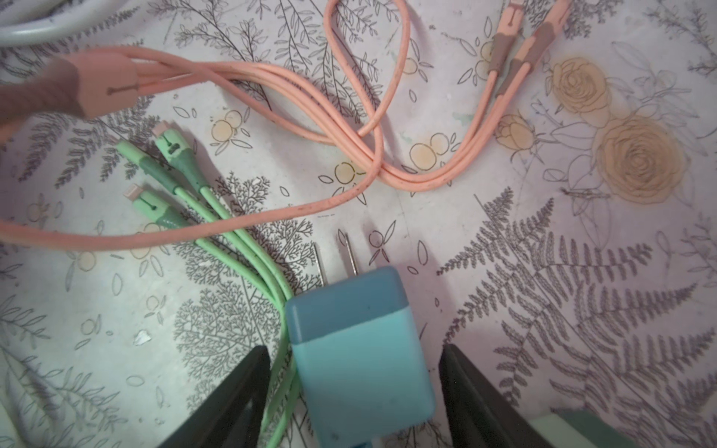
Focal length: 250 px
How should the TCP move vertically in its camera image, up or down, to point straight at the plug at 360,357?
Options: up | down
up
